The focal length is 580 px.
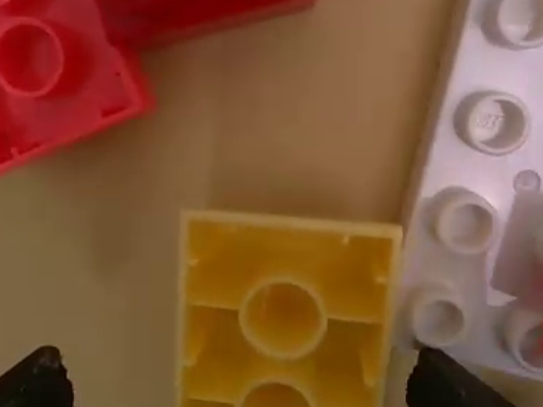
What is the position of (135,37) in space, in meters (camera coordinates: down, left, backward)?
(-0.025, 0.021, -0.085)

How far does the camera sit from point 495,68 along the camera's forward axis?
0.092 metres

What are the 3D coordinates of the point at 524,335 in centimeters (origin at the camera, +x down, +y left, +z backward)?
(2.2, -4.2, -10.0)

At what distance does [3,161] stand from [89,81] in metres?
0.021

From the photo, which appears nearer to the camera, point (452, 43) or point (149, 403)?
point (452, 43)

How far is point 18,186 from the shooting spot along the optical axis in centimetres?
11.1

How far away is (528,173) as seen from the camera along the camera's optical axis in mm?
95

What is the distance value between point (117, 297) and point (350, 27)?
68 millimetres

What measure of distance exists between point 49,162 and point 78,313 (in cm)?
3.1

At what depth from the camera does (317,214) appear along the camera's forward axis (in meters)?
0.108

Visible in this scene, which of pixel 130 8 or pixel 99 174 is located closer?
pixel 130 8

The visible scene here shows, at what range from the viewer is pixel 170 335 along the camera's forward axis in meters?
0.116

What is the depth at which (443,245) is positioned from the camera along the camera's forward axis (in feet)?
0.325

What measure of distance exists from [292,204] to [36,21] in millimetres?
55

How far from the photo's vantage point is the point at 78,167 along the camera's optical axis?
109 millimetres

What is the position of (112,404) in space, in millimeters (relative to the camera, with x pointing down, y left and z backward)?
(42, 33, -120)

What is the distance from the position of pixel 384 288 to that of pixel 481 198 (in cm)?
2.6

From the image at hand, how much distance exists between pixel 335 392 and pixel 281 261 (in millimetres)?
22

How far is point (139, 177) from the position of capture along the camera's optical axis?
109mm

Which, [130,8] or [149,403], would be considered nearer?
[130,8]

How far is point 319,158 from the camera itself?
10.5 cm
